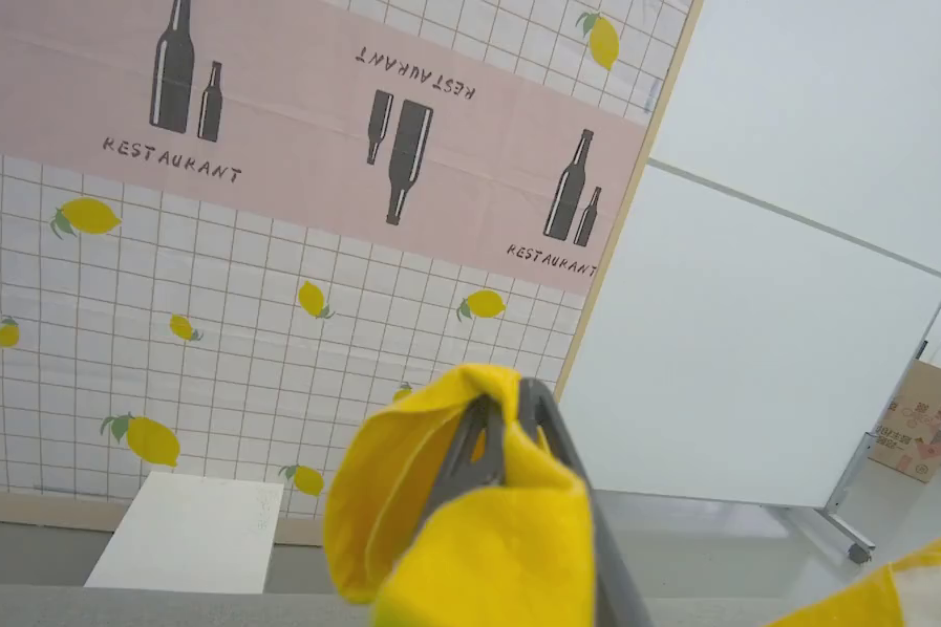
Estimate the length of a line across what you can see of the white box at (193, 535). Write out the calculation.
Physical span ≈ 22.4 cm
Endpoints: (117, 527), (273, 544)
Span in the image = √((273 − 117)² + (544 − 527)²) = 157 px
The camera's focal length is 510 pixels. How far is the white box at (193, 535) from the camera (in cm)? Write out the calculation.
Distance from the camera = focal length × physical span / span in the image = 510 × 22.4 / 157 = 72.8 cm
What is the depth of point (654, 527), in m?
1.415
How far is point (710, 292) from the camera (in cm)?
120.0
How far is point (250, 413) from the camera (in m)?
0.857
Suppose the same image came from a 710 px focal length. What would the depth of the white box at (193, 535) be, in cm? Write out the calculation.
Distance from the camera = focal length × physical span / span in the image = 710 × 22.4 / 157 = 101.3 cm
